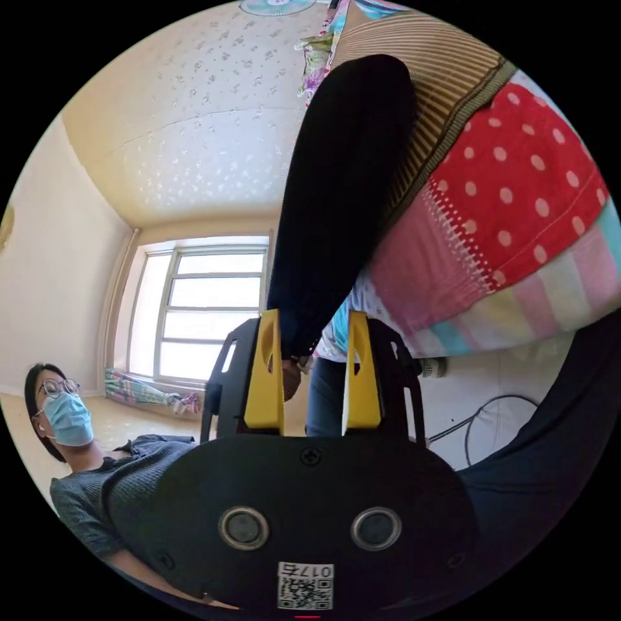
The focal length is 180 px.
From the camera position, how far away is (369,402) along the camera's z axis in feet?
0.21

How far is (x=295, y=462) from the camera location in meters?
0.04

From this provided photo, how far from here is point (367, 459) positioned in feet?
0.14
